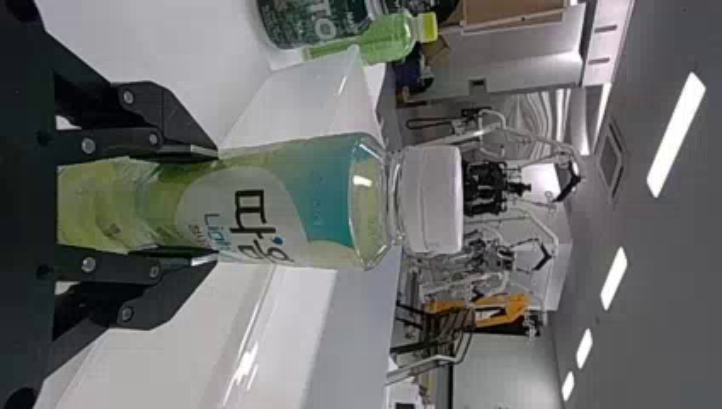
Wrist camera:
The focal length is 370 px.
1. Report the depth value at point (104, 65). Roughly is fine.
20 centimeters.
